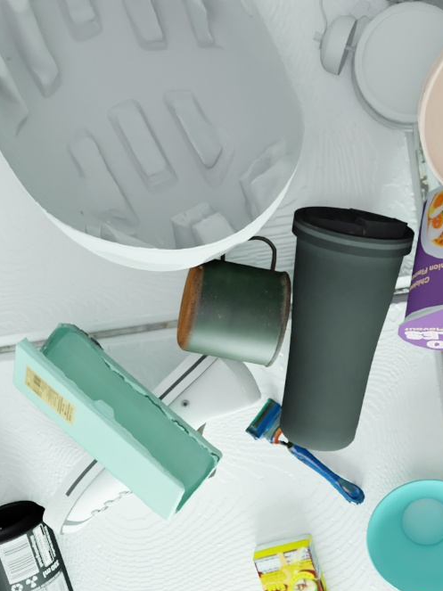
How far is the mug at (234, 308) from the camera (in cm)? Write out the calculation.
Opposite edges: (255, 235), (255, 364)
Real span parallel to the image plane ≈ 11.0 cm
Span in the image = 364 - 235 = 129 px
Focal length ≈ 820 px
Distance = focal length · real span / span in the image = 820 · 11.0 / 129 = 69.9 cm
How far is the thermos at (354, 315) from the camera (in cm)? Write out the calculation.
Opposite edges: (354, 208), (339, 450)
Real span parallel to the image plane ≈ 21.8 cm
Span in the image = √((354 - 339)² + (450 - 208)²) = 242 px
Distance = focal length · real span / span in the image = 820 · 21.8 / 242 = 73.9 cm
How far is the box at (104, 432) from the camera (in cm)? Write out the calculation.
Opposite edges: (20, 341), (193, 493)
Real span parallel to the image plane ≈ 19.2 cm
Span in the image = √((193 - 20)² + (493 - 341)²) = 230 px
Distance = focal length · real span / span in the image = 820 · 19.2 / 230 = 68.5 cm
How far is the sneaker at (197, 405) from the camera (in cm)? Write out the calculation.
Opposite edges: (60, 530), (259, 387)
Real span parallel to the image plane ≈ 23.1 cm
Span in the image = √((259 - 60)² + (530 - 387)²) = 245 px
Distance = focal length · real span / span in the image = 820 · 23.1 / 245 = 77.3 cm
